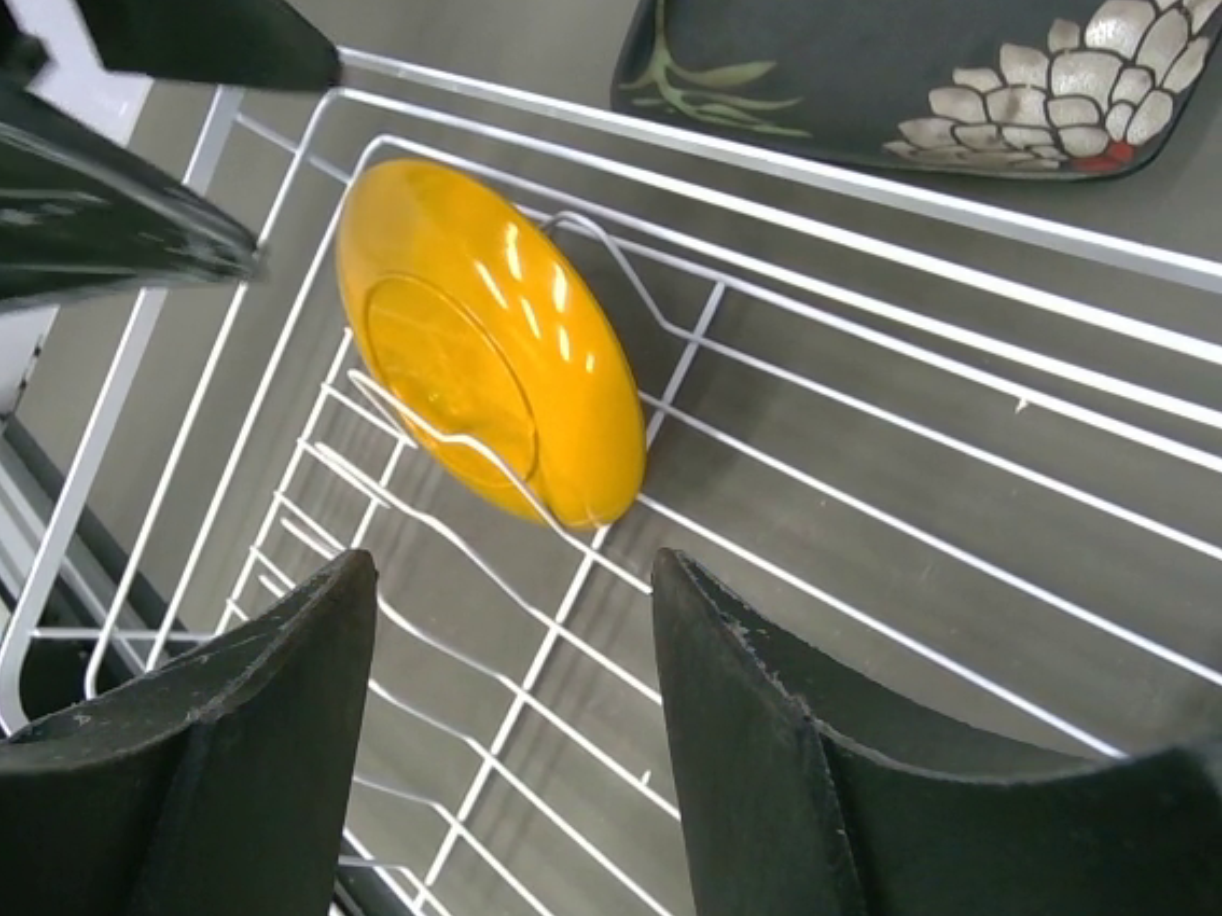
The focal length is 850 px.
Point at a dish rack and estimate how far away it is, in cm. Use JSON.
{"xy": [934, 412], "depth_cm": 27.8}
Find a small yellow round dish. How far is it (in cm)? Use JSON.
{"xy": [479, 326], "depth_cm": 26.4}
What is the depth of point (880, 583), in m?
0.280
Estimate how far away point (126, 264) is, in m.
0.195
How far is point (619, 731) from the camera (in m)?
0.324
